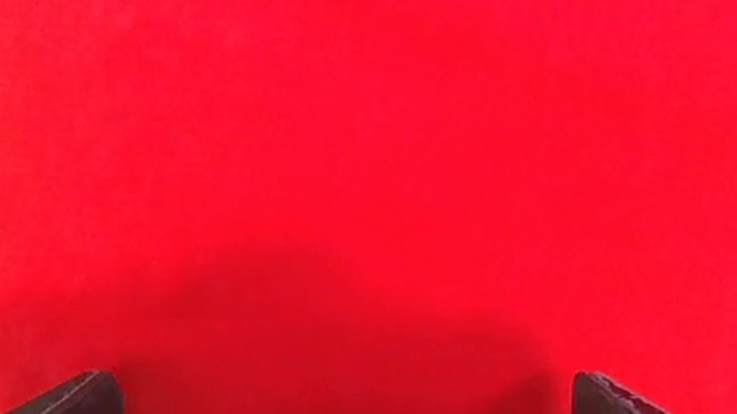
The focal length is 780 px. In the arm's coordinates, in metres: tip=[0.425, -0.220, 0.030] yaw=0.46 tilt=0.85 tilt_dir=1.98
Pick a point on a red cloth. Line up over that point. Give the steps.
Red cloth: pixel (335, 110)
Spot straight below the gripper: (341, 379)
Error right in the picture ≈ -0.001 m
Error up in the picture ≈ 0.055 m
Picture right, in the arm's axes = (cos(yaw), sin(yaw)) = (cos(0.46), sin(0.46)) = (0.896, 0.444)
Picture up, in the arm's axes = (-sin(yaw), cos(yaw)) = (-0.444, 0.896)
Move = error right * picture right + error up * picture up = -0.001 * (0.896, 0.444) + 0.055 * (-0.444, 0.896) = (-0.025, 0.049) m
Goal = tip + move = (0.425, -0.220) + (-0.025, 0.049) = (0.400, -0.171) m
Length of the move = sqrt((-0.025)^2 + 0.049^2) = 0.055 m
Already lined up (within 0.02 m)? 0.055 >= 0.02, so no
